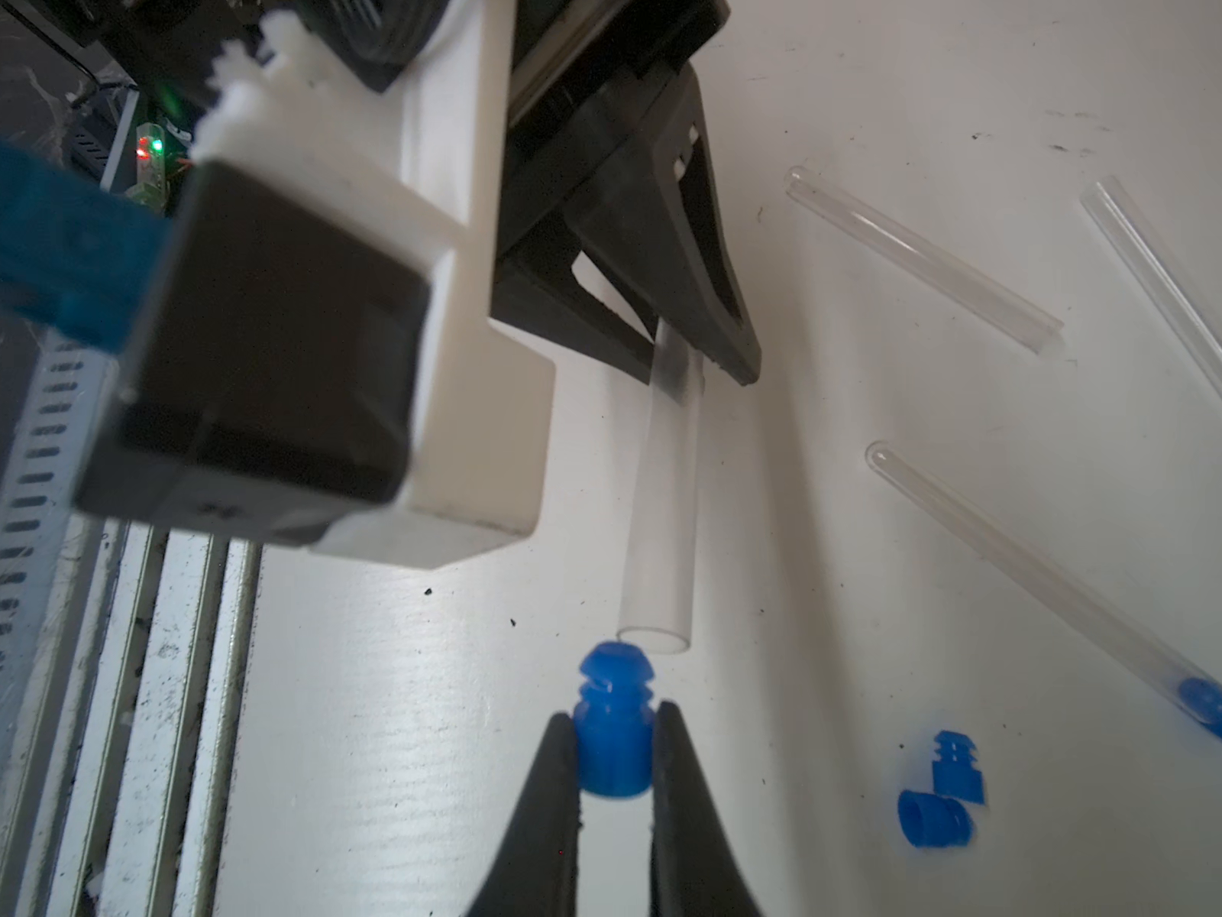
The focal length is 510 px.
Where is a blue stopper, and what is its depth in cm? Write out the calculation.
Location: (611, 714)
Edge pixels: (573, 719), (653, 719)
Size in pixels = 653 − 573 = 80 px
Physical size ≈ 1.4 cm
Depth = focal length × physical size / size in pixels = 510 × 1.4 / 80 = 8.9 cm
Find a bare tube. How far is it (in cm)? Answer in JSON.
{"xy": [829, 202], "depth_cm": 28.4}
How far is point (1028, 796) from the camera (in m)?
0.20
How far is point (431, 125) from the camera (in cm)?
7.3
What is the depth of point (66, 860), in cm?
20.4
